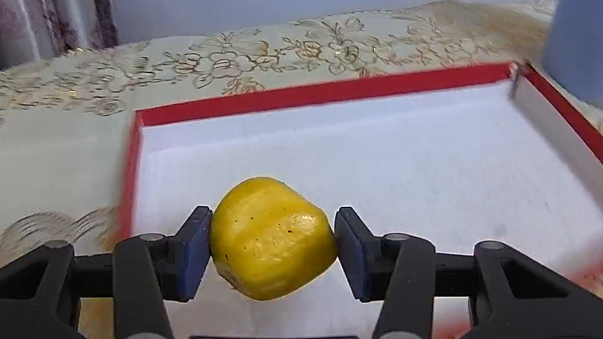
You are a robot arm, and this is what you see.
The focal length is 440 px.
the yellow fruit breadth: 4 centimeters
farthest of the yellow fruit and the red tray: the red tray
